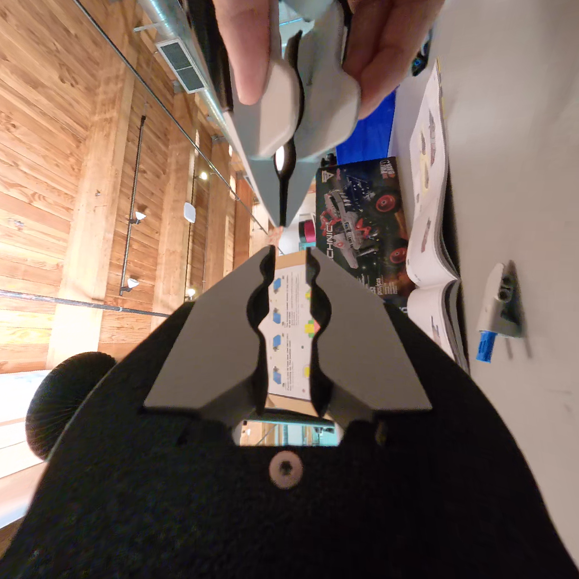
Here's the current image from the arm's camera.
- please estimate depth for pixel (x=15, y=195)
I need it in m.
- Around 2.24 meters.
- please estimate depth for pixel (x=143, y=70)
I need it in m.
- Around 3.63 meters.
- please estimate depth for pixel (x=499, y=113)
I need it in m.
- Around 0.15 meters.
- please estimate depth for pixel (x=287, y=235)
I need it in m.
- Around 3.98 meters.
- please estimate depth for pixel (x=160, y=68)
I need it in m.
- Around 4.02 meters.
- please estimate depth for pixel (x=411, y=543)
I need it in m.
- Around 0.04 meters.
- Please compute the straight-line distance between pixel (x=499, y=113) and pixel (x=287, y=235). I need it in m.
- Around 3.89 meters.
